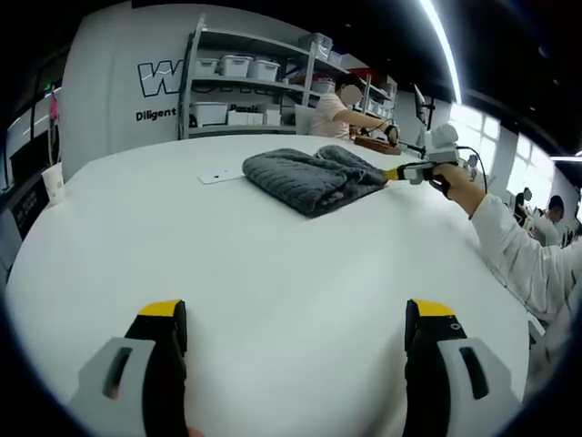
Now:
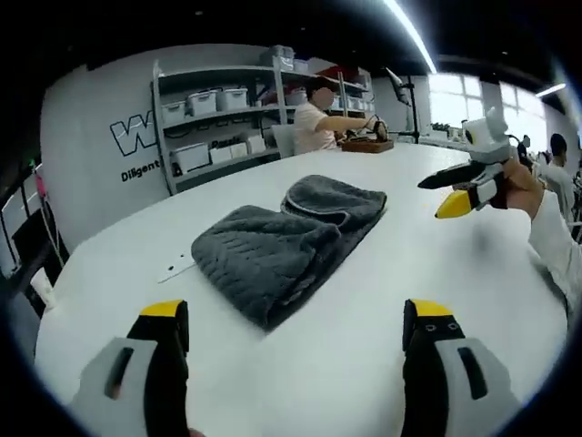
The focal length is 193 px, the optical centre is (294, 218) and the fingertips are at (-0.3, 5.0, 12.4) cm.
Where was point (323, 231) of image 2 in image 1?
[353, 170]
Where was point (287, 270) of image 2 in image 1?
[330, 181]
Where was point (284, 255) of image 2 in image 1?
[325, 176]
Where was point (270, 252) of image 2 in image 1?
[315, 174]
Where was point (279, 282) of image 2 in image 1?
[325, 185]
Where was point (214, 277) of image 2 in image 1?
[270, 179]
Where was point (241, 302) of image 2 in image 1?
[292, 194]
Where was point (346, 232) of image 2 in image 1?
[360, 184]
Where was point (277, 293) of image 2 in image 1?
[324, 191]
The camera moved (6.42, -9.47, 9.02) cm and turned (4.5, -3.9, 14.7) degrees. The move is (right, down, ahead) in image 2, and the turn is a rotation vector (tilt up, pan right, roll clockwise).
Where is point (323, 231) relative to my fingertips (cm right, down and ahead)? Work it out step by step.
Same point in image 1: (353, 170)
Lens distortion: too large to triangulate
Estimated depth ~ 20.7 cm
Right of the camera = (x - centre x) * depth / focal length = (323 - 294) * 20.7 / 193 = 3.1 cm
Down from the camera = (y - centre y) * depth / focal length = (231 - 218) * 20.7 / 193 = 1.4 cm
Offset = (right, down, depth) - fingertips = (3.1, 1.4, 20.7) - (-0.3, 5.0, 12.4) = (3.4, -3.6, 8.3) cm
If I closed now, would that point be between the fingertips? no
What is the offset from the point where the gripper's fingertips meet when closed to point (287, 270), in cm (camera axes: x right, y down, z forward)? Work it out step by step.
Same point in image 1: (330, 181)
Lens distortion: small
With the camera's turn undone = (330, 181) rotated by (-4.5, 3.9, -14.7) degrees = (334, 186)
Parallax in y = 186 - 270 = -84 px
Pixels from centre = 186 - 218 = -32 px
Depth = (focal length * move down - pixels from centre * move ahead) / parallax = (193 * (-9.47) - (-32) * 9.02) / (-84) = (-1827.71 - (-288.64)) / (-84) = -1539.07 / (-84) = 18.3 cm
Right of the camera ~ -0.7 cm
Down from the camera ~ 5.1 cm
Offset = (right, down, depth) - fingertips = (-0.7, 5.1, 18.3) - (-0.3, 5.0, 12.4) = (-0.4, 0.1, 5.9) cm
If I closed now, would that point be between the fingertips? no
